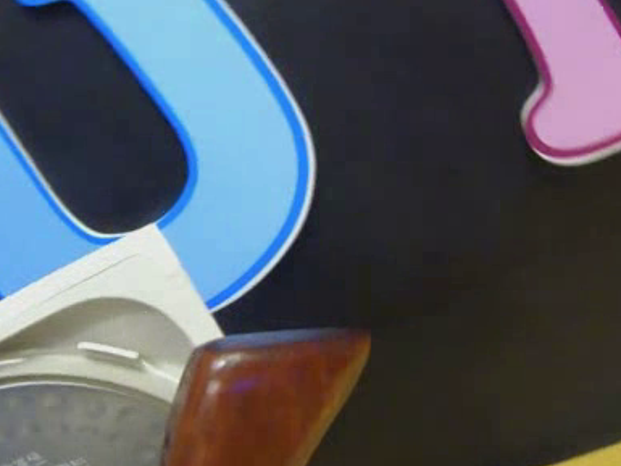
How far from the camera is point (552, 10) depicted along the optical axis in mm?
261

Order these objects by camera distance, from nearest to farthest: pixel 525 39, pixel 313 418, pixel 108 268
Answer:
pixel 313 418
pixel 108 268
pixel 525 39

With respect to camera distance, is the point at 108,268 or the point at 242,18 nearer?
the point at 108,268

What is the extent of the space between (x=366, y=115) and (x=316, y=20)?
69 mm

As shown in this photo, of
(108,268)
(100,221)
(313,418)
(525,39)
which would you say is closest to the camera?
(313,418)

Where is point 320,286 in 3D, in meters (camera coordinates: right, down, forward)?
(0.007, 0.038, 0.330)

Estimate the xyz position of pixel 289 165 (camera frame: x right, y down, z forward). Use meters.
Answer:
(-0.011, -0.045, 0.298)

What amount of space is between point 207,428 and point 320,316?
266 mm

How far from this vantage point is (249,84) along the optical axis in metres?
0.28

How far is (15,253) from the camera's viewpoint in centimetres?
32.0

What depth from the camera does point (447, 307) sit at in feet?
1.10

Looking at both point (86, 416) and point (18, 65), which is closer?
point (86, 416)

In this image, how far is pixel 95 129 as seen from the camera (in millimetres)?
296

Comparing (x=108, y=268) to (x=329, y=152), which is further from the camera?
(x=329, y=152)

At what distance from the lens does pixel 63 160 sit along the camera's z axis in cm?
30.3

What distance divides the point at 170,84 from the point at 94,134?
0.06 metres

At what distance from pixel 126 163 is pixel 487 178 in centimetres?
22.2

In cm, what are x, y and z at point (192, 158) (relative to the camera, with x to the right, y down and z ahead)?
(-6.8, -5.1, 29.8)

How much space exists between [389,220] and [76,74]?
0.22m

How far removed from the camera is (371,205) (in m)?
0.31

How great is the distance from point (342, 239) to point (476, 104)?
126 millimetres

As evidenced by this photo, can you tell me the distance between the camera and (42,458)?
0.17m

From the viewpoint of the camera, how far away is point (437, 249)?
321mm
